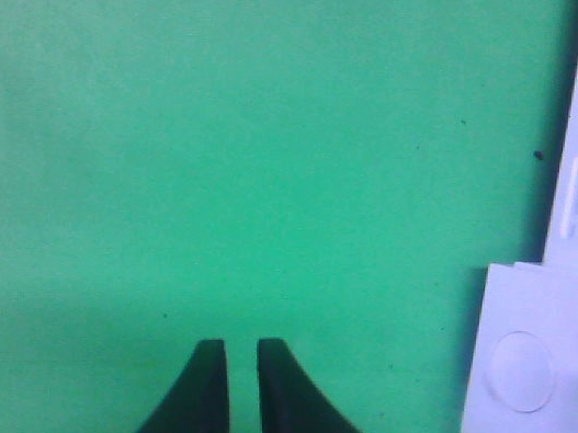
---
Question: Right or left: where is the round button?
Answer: Right.

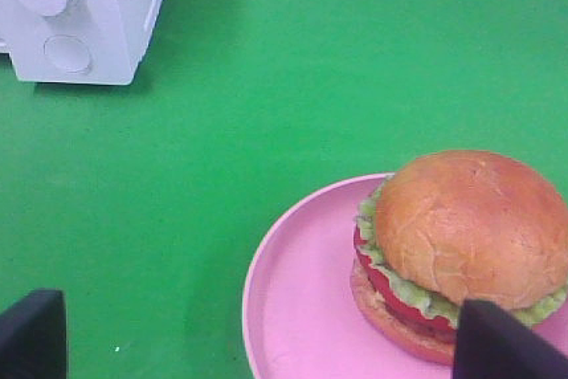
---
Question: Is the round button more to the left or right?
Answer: Left.

